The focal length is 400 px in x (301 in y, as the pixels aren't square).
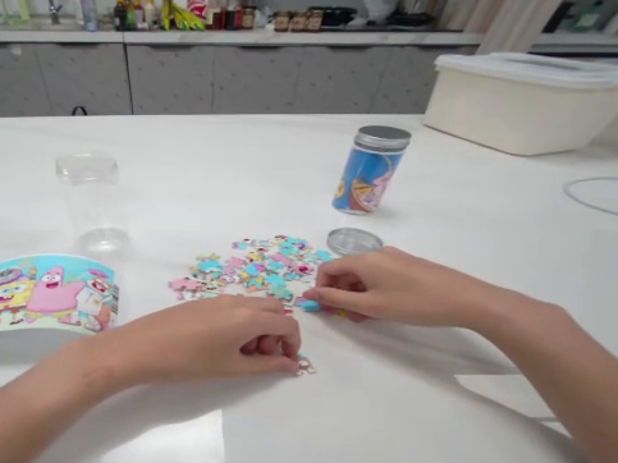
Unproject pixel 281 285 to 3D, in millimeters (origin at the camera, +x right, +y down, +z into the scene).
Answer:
(-26, 65, 364)

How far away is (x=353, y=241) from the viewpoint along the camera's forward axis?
0.45 meters

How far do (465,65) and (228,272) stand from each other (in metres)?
0.68

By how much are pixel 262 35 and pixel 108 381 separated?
212.7 centimetres

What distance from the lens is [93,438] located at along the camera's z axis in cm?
20.1

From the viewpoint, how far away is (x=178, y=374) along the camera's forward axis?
0.21 m

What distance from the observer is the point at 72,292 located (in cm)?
26.6

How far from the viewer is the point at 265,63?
1.91 metres

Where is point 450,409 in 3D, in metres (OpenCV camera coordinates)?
(0.086, 0.152, 0.284)

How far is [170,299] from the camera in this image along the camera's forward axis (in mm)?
323

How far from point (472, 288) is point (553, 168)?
0.52 meters

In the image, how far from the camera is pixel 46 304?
0.24 meters

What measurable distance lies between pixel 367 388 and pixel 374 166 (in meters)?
0.30

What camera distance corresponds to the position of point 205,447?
0.703 feet

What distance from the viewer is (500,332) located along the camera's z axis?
10.82 inches

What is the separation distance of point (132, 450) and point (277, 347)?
128 millimetres

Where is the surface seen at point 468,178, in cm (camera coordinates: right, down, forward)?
(20.5, -9.5, 63.9)
